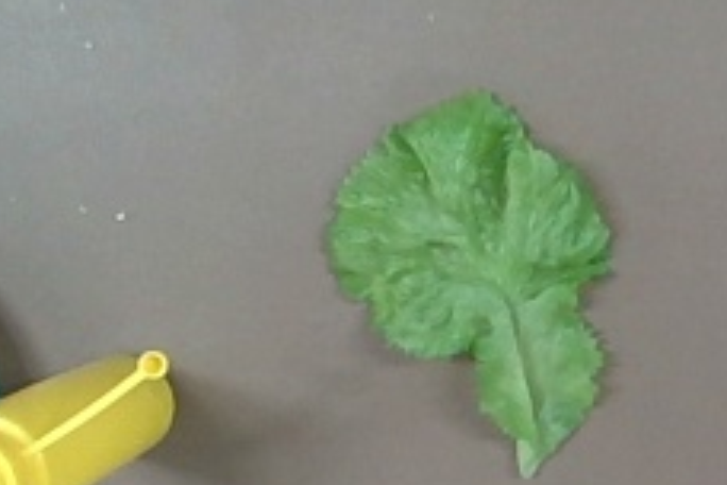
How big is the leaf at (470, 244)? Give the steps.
Actual size ≈ 13.9 cm
Edges: (375, 151), (599, 370)
Size in the image = sqrt((599 - 375)^2 + (370 - 151)^2) = 313 px
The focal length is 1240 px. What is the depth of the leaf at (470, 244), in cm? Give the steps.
Distance from the camera = focal length * actual size / size in the image = 1240 * 13.9 / 313 = 55.1 cm
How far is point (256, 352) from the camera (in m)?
0.575
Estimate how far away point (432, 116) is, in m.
0.543
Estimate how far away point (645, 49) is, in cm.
54.3
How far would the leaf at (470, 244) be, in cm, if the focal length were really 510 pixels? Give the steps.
Distance from the camera = focal length * actual size / size in the image = 510 * 13.9 / 313 = 22.6 cm
